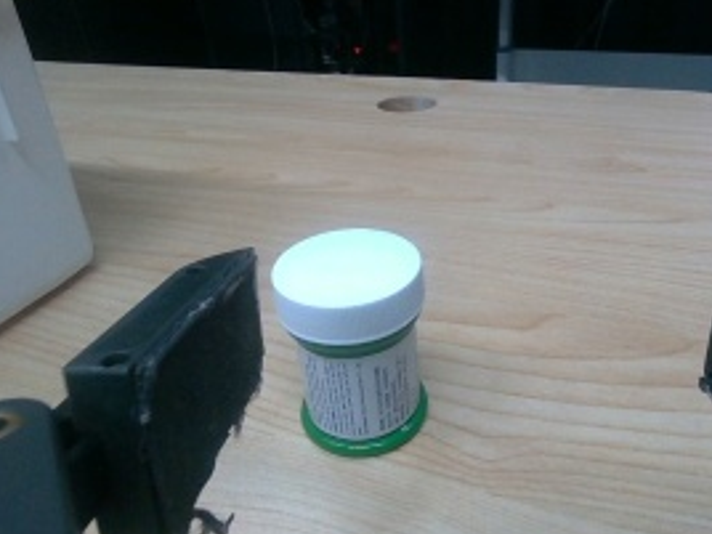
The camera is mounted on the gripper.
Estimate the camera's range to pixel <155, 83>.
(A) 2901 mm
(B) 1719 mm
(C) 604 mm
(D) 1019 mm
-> C
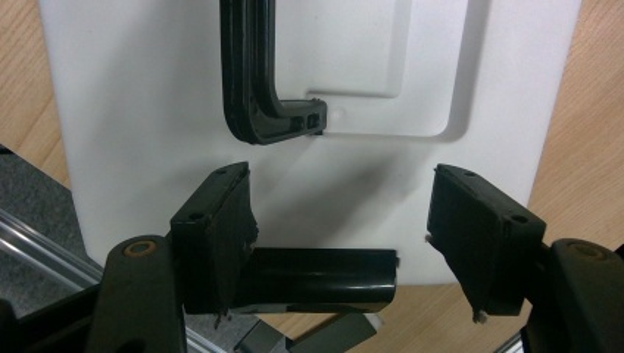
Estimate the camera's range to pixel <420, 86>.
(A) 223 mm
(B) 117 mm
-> B
